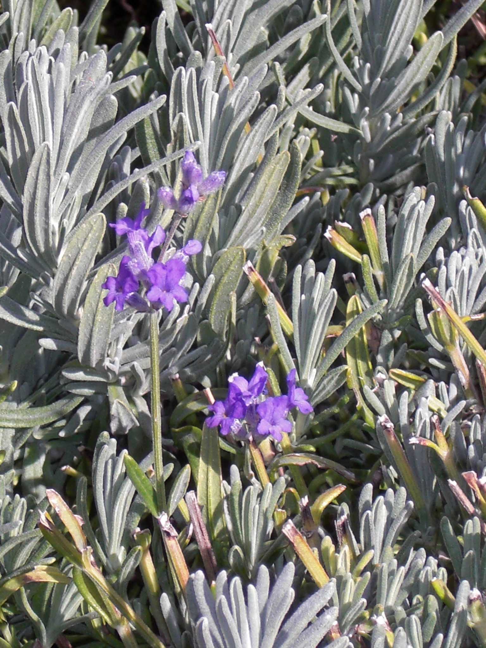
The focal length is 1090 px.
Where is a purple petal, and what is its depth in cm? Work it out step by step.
Pixel: (130, 223)
Opposite edges: (115, 231), (150, 210)
Size in pixels = √((150 - 115)² + (231 - 210)²) = 41 px
Actual size ≈ 1.1 cm
Distance = focal length · actual size / size in pixels = 1090 · 1.1 / 41 = 29.2 cm
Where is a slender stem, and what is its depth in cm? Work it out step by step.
Pixel: (156, 408)
Opposite edges: (154, 311), (160, 511)
Size in pixels = √((160 - 154)² + (511 - 311)²) = 200 px
Actual size ≈ 5.4 cm
Distance = focal length · actual size / size in pixels = 1090 · 5.4 / 200 = 29.4 cm
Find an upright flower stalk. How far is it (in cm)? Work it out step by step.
Pixel: (158, 278)
Opposite edges: (158, 514), (187, 151)
Size in pixels = √((187 - 158)² + (514 - 151)²) = 364 px
Actual size ≈ 9.8 cm
Distance = focal length · actual size / size in pixels = 1090 · 9.8 / 364 = 29.3 cm
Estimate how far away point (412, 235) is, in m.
0.349
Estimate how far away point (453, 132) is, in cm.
38.5
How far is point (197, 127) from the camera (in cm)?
35.3
